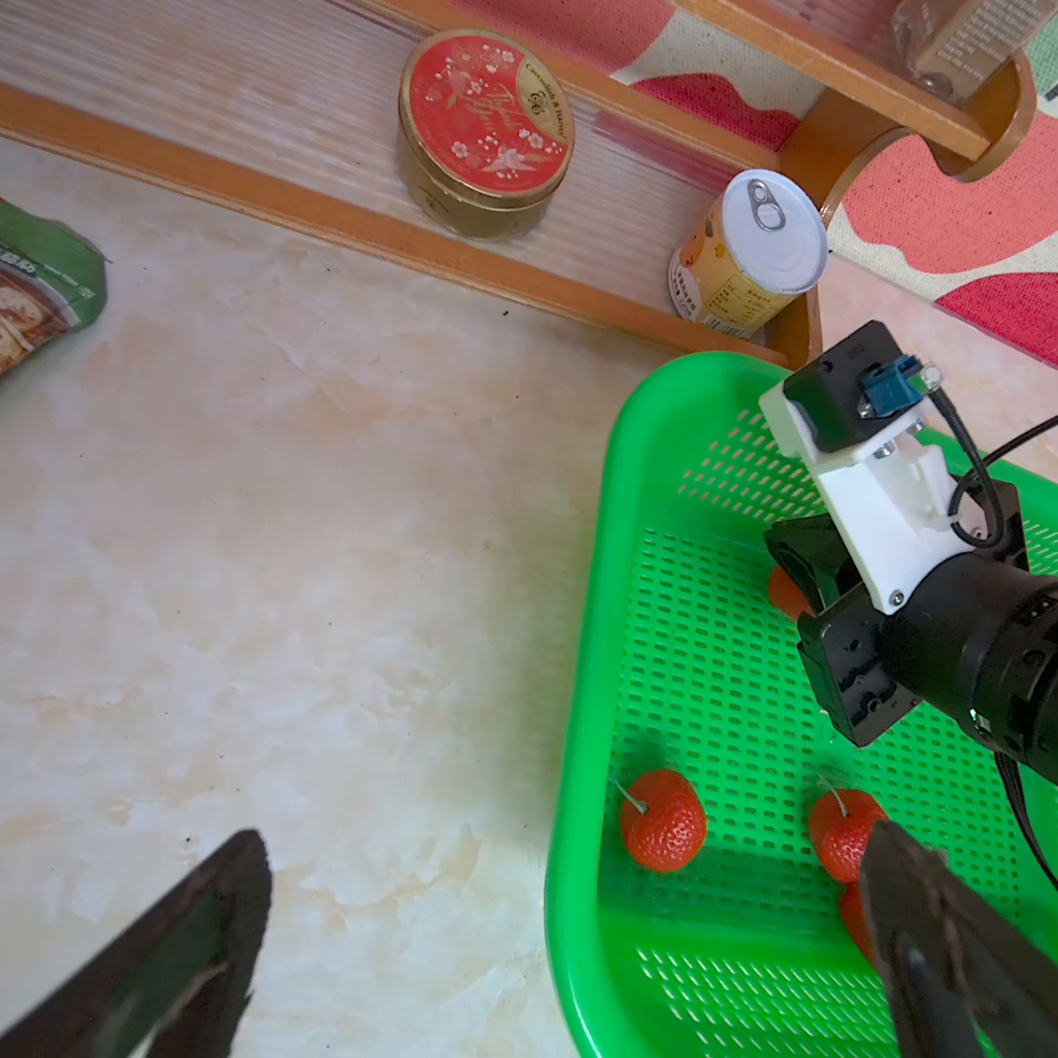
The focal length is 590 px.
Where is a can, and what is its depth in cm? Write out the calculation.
Position in the image: (753, 258)
Edge pixels: (703, 221), (795, 295)
Apparent size = √((795 − 703)² + (295 − 221)²) = 118 px
Physical size ≈ 6.7 cm
Depth = focal length × physical size / apparent size = 590 × 6.7 / 118 = 33.5 cm
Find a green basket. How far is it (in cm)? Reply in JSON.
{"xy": [705, 960], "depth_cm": 26.1}
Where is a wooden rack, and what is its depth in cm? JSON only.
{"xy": [182, 93], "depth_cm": 31.9}
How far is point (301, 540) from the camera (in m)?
0.274
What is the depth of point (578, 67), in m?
0.403
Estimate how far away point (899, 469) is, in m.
0.204
